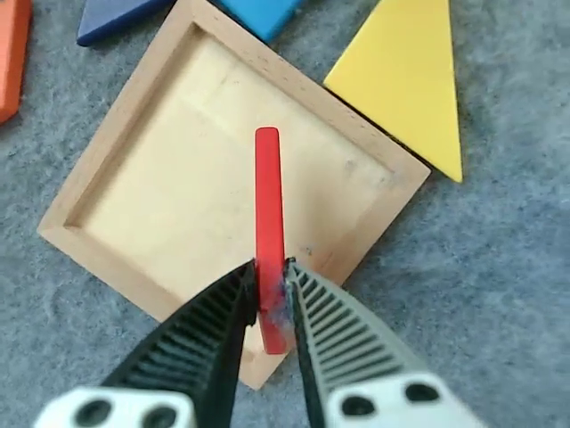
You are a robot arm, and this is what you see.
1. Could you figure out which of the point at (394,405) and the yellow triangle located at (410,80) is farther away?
The yellow triangle located at (410,80).
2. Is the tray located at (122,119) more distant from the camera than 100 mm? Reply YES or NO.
YES.
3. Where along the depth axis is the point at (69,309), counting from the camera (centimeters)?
18.9 cm.
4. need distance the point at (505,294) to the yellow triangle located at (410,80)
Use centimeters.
9.7 cm.
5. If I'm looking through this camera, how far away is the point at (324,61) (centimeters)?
16.4 cm.
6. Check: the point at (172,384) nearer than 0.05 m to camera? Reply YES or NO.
NO.
